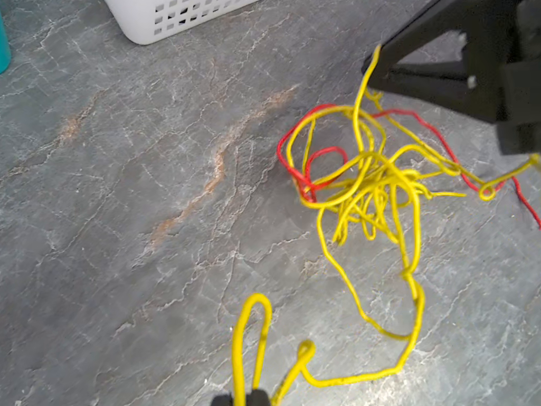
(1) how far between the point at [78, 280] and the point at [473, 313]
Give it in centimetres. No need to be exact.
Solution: 28
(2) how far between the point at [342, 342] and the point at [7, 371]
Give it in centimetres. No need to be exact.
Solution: 22
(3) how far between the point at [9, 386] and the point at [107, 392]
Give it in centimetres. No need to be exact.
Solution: 6
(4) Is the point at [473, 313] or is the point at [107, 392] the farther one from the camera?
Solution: point at [473, 313]
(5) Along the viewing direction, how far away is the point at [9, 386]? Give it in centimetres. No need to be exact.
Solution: 20
